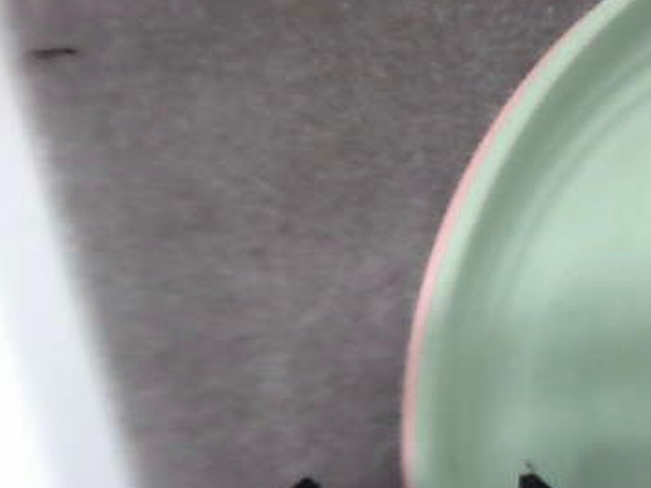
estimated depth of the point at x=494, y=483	6.0 in.
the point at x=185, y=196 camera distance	7.2 in.
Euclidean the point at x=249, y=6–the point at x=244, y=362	3.0 in.
